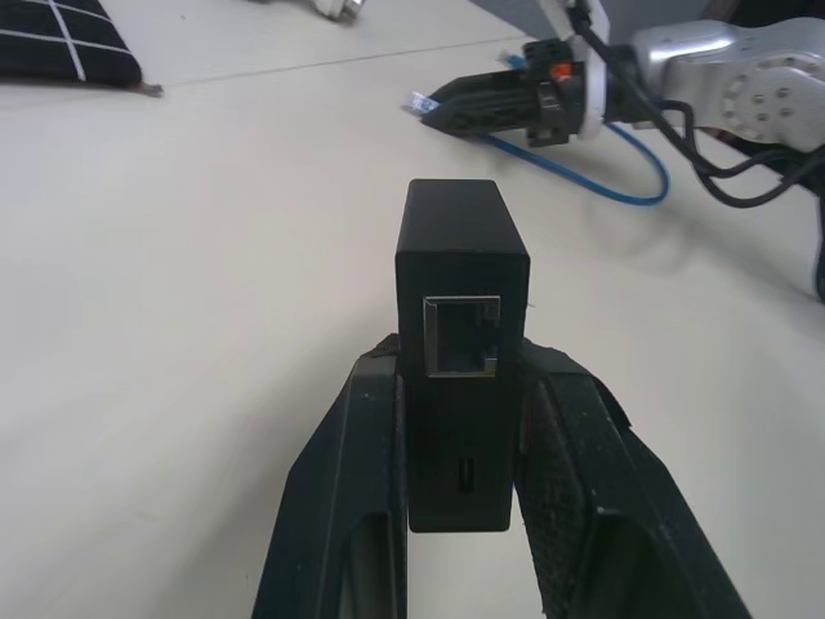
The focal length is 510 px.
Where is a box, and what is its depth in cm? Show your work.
Pixel: (462, 258)
Opposite edges: (398, 355), (518, 355)
Size in the image = 518 - 398 = 120 px
Real size ≈ 1.8 cm
Depth = focal length · real size / size in the image = 510 · 1.8 / 120 = 7.7 cm
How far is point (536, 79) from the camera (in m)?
0.318
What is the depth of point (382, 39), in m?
0.436
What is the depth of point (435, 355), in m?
0.079
